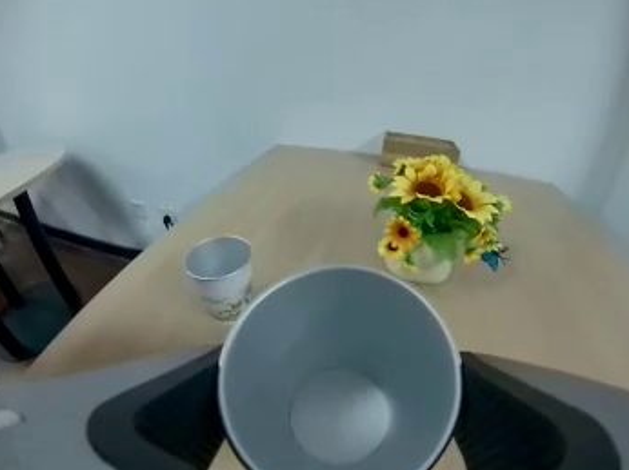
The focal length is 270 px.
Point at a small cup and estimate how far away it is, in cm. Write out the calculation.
Location: (219, 267)
Endpoints: (219, 236), (219, 320)
Size in the image = 320 - 236 = 84 px
True size ~ 9.8 cm
Depth = focal length * true size / size in the image = 270 * 9.8 / 84 = 31.5 cm
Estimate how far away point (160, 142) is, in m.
1.006
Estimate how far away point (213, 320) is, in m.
0.307
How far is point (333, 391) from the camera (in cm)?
10.1
